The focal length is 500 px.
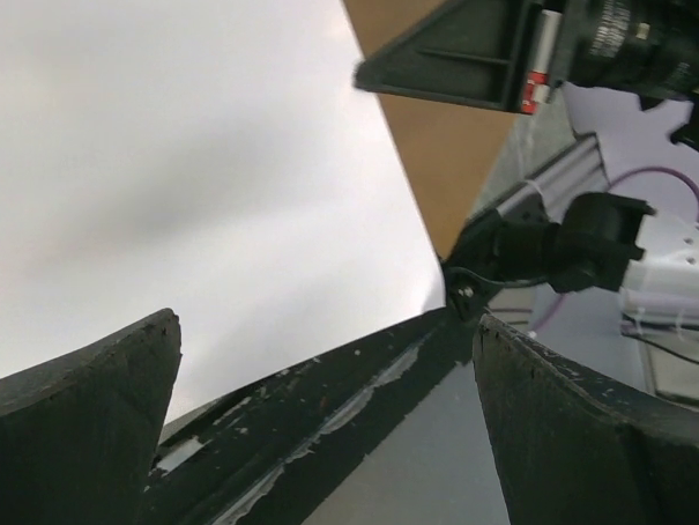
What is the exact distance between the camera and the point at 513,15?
0.25m

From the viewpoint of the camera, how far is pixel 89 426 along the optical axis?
95 millimetres

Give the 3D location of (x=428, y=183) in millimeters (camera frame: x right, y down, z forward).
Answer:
(77, -77, 488)

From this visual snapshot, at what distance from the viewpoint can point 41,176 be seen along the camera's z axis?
0.933 feet

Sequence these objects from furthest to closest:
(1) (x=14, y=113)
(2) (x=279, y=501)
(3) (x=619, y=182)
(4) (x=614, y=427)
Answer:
(3) (x=619, y=182), (2) (x=279, y=501), (1) (x=14, y=113), (4) (x=614, y=427)

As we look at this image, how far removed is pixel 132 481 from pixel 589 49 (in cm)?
27.9

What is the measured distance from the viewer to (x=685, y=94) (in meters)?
0.29

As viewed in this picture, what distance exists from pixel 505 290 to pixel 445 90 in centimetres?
35.6

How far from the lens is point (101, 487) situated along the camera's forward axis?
0.10 meters

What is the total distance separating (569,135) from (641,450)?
69.5 cm

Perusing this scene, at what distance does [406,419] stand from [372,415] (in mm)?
45

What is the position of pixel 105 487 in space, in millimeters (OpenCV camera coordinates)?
(-50, 46, 102)

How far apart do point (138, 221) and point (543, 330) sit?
50.5 cm

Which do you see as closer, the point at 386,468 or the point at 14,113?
the point at 14,113

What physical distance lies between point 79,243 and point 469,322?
379mm

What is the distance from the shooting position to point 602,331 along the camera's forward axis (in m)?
0.74

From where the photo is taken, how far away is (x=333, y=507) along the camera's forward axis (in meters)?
0.42

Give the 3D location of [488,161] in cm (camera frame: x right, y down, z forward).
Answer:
(15.4, -11.2, 55.3)

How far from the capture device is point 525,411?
0.10m

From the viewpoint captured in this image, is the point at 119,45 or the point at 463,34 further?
the point at 119,45

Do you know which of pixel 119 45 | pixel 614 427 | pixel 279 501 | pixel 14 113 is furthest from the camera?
pixel 279 501

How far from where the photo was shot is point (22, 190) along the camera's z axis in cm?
27.9

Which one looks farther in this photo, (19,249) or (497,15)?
(19,249)
